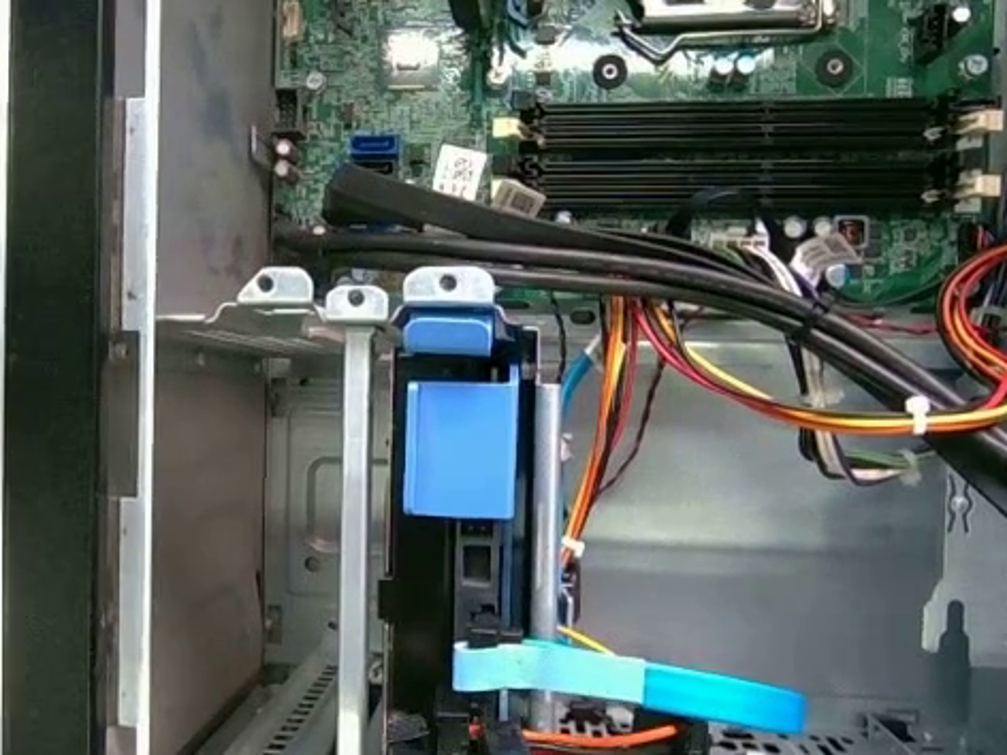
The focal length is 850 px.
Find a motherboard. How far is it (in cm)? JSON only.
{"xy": [587, 58], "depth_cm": 29.6}
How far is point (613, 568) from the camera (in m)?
0.313
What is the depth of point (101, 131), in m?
0.155
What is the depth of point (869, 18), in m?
0.283
